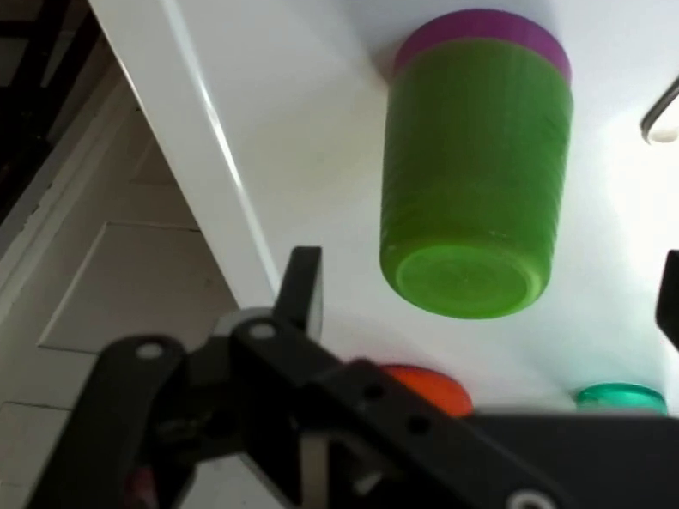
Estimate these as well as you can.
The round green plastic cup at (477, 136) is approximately 6.4 centimeters in width.
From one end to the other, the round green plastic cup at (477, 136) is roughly 11.5 centimeters.
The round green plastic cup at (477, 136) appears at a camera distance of 20.8 centimeters.
